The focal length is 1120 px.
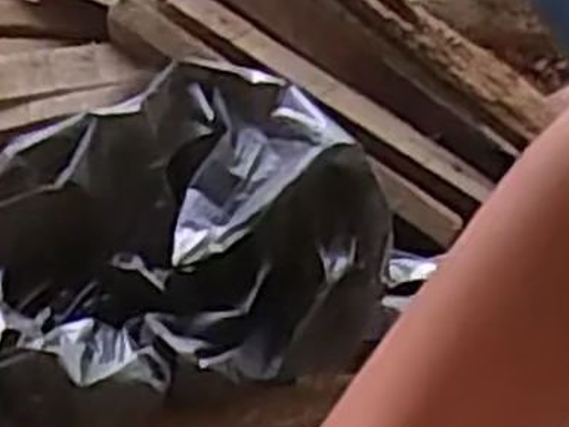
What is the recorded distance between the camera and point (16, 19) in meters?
0.787

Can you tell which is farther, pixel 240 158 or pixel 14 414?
pixel 240 158

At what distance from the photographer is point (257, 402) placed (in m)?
0.560

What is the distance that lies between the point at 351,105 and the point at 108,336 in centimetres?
22.9

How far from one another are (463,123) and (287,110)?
147 millimetres

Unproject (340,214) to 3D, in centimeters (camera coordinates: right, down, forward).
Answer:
(2.9, 0.1, 59.4)

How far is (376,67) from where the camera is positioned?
71.9cm

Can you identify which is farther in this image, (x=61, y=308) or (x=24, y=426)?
(x=61, y=308)

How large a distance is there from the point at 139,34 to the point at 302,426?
27.5 cm

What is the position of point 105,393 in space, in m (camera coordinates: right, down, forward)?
(-0.083, 0.084, 0.519)

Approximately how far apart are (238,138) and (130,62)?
0.160m

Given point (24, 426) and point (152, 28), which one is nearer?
point (24, 426)

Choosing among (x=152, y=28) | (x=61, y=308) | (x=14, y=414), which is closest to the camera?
(x=14, y=414)

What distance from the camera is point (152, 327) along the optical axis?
1.797ft

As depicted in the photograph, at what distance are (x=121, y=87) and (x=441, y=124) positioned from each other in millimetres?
206

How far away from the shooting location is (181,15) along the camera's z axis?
709 millimetres

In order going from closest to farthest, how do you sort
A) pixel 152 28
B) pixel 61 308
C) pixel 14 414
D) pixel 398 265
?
pixel 14 414 < pixel 61 308 < pixel 398 265 < pixel 152 28

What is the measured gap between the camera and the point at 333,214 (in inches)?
23.47

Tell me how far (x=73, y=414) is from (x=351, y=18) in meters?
0.332

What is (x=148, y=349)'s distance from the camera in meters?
0.530

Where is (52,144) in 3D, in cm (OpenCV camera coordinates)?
(-13.6, -4.1, 65.2)

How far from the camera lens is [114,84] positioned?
0.728 m

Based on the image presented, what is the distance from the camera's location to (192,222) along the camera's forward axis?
1.901ft
